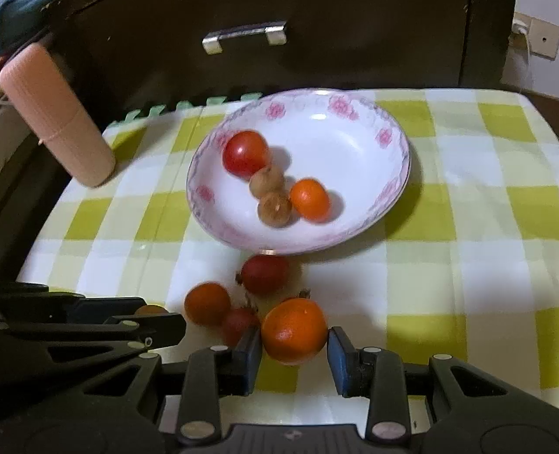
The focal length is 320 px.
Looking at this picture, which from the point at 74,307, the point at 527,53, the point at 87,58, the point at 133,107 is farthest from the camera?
the point at 527,53

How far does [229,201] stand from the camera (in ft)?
0.890

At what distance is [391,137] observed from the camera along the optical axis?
0.822 ft

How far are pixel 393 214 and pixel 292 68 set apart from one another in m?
0.205

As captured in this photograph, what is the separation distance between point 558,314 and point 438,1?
286 millimetres

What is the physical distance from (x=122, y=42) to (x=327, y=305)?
0.385 metres

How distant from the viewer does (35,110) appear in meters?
0.238

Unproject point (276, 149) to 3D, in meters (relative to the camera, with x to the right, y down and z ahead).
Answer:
(-0.003, -0.072, 0.298)

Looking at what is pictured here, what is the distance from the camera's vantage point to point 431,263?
212mm

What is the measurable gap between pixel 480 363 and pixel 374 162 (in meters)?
0.176

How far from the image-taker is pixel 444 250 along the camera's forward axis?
0.705 feet

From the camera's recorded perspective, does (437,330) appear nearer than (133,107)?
Yes

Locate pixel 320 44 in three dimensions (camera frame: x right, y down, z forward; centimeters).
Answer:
(4.0, -19.2, 30.1)

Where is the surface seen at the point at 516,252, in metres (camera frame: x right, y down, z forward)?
(0.177, 0.015, 0.196)

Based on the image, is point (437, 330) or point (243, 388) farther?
point (437, 330)

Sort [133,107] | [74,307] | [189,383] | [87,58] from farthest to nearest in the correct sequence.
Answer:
[133,107] → [87,58] → [74,307] → [189,383]

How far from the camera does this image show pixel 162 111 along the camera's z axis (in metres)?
0.401

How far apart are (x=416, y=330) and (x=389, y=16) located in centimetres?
28.2

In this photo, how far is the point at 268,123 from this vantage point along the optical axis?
0.310 meters

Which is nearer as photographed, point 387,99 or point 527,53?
point 387,99

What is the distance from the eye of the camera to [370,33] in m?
0.276

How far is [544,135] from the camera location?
9.46 inches

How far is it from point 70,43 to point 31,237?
0.265 meters
